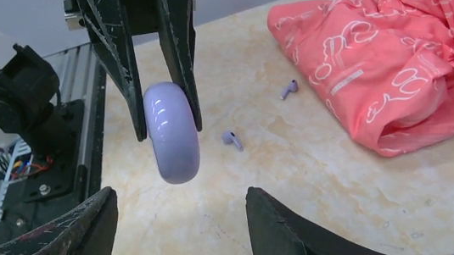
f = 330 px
> Measured only along the gripper's pointing direction, how far away from the fingertips is the pale purple earbud at (228, 137)?
[1] 201 millimetres
[2] 307 millimetres
1
> is the gripper right of the pale purple earbud at (228, 137)
[1] Yes
[2] No
2
